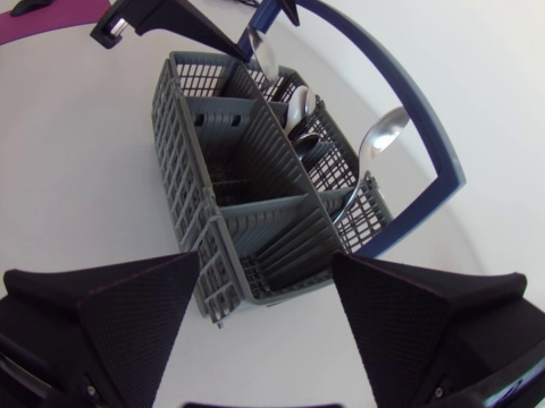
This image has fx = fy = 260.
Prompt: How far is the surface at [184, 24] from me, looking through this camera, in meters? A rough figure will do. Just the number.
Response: 0.12

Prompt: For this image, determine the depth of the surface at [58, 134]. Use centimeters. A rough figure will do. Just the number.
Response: 22

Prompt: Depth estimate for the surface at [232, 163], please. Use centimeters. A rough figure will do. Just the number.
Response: 26

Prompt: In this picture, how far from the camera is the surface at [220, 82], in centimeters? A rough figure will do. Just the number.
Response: 24

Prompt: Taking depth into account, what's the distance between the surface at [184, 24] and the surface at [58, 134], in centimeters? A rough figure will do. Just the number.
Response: 22

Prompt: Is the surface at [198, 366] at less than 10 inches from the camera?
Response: yes

